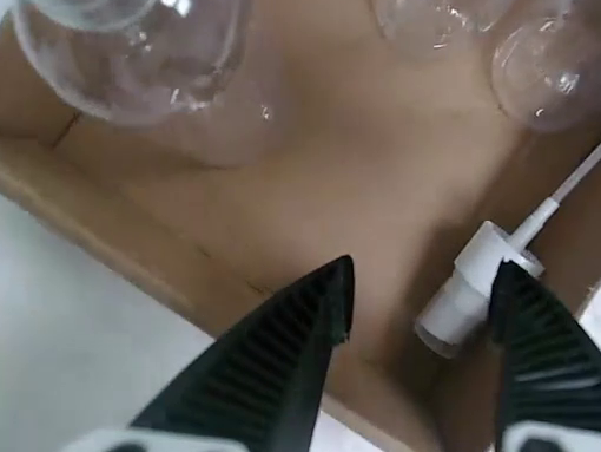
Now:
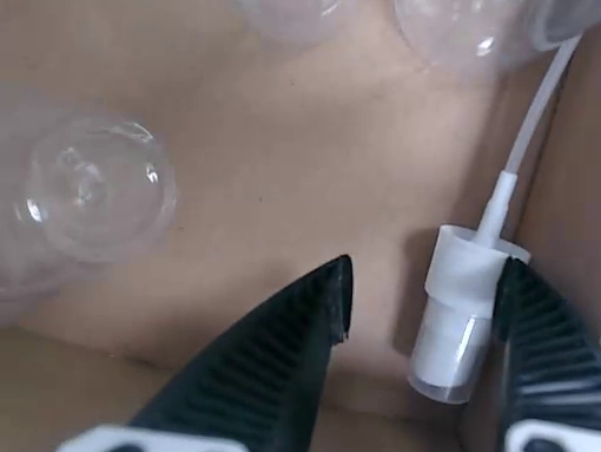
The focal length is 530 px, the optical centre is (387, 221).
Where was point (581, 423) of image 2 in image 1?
on the gripper
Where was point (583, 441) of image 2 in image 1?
on the gripper
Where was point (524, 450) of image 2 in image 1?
on the gripper
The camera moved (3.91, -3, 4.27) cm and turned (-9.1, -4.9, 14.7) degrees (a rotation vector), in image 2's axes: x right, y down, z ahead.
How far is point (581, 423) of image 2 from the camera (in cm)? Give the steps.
Match in image 1: it moves with the camera, so can't triangulate
Depth ≈ 8.6 cm
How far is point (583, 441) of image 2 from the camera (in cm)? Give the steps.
Match in image 1: it moves with the camera, so can't triangulate
Depth ≈ 7.9 cm
